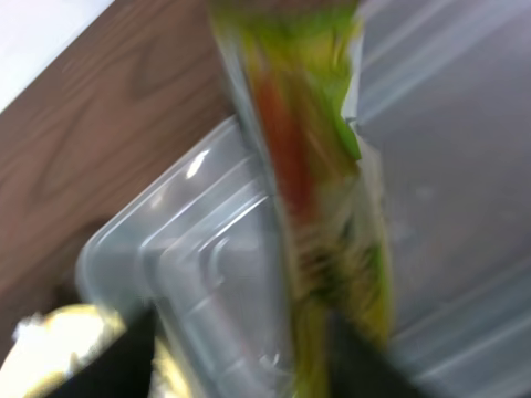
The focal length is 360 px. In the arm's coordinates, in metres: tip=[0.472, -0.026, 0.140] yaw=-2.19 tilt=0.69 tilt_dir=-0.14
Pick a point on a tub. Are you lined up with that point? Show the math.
Tub: pixel (483, 166)
Going straight down, the gripper lands at: (316, 289)
Gap right in the picture ≈ 0.097 m
Gap up in the picture ≈ 0.071 m
Picture right, in the arm's axes = (cos(yaw), sin(yaw)) = (cos(-2.19), sin(-2.19)) = (-0.580, -0.814)
Picture up, in the arm's axes = (-sin(yaw), cos(yaw)) = (0.814, -0.580)
Move = gap right × picture right + gap up × picture up = 0.097 × (-0.580, -0.814) + 0.071 × (0.814, -0.580) = (0.002, -0.120) m
Goal = tip + move = (0.472, -0.026) + (0.002, -0.120) = (0.474, -0.146) m
Distance to move = √(0.002² + (-0.120)²) = 0.120 m
Lined up (within 0.02 m)? 0.120 ≥ 0.02, so no
